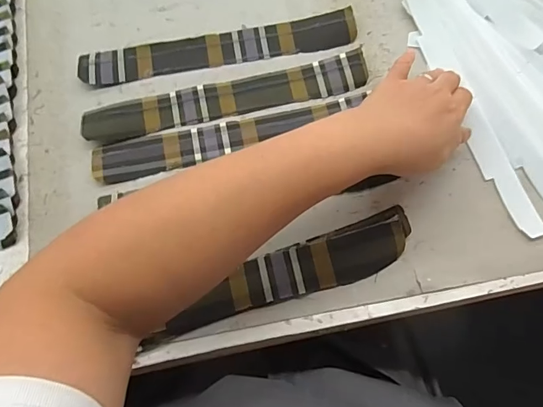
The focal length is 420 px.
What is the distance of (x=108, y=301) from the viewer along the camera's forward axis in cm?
21.4

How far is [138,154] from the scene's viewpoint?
37.1 cm

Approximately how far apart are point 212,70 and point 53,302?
0.25 metres

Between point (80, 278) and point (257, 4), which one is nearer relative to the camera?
point (80, 278)

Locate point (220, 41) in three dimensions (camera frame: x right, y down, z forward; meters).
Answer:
(-0.048, -0.156, 0.390)

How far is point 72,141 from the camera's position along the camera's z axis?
1.223 feet

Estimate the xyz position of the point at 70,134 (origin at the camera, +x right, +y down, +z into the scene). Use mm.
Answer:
(-177, -63, 373)

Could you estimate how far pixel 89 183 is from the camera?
0.36 meters

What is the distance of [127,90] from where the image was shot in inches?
15.12

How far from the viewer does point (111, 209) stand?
0.23 metres

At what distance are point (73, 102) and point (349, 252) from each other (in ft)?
0.92

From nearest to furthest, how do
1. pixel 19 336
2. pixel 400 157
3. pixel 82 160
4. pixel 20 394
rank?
1. pixel 20 394
2. pixel 19 336
3. pixel 400 157
4. pixel 82 160

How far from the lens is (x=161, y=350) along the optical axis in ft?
1.08

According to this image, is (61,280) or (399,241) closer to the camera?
(61,280)

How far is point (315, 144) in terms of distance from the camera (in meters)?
0.26

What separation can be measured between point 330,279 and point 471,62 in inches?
9.37

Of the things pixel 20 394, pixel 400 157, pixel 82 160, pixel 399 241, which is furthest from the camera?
pixel 82 160

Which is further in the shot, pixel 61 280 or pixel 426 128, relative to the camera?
pixel 426 128

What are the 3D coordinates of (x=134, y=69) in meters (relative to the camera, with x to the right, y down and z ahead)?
(-0.128, -0.127, 0.388)

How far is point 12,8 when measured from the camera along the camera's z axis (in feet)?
1.29

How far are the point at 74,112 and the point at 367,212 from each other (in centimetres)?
27.5

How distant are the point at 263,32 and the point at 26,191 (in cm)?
25.5

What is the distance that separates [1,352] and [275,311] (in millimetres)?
186
